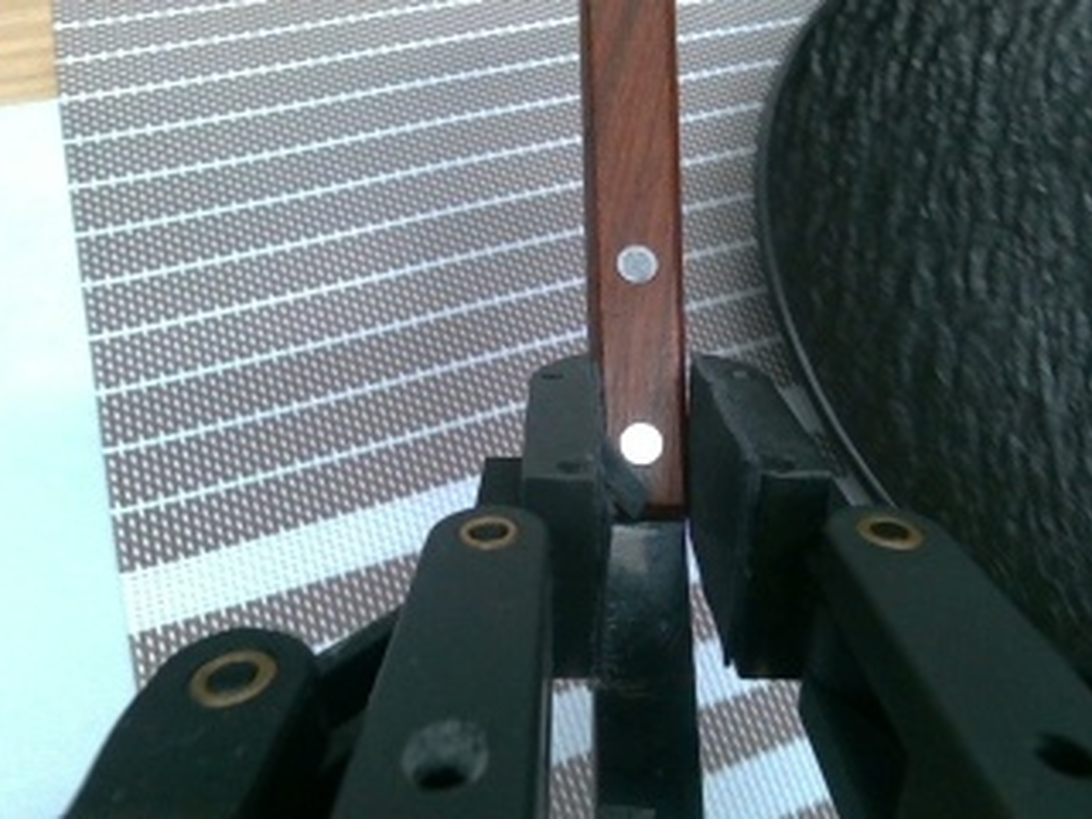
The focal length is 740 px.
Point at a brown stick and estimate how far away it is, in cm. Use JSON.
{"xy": [650, 380], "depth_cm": 9.6}
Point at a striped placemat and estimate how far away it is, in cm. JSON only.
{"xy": [322, 145], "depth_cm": 17.4}
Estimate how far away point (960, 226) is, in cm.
17.4
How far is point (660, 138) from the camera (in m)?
0.100
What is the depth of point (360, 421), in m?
0.152
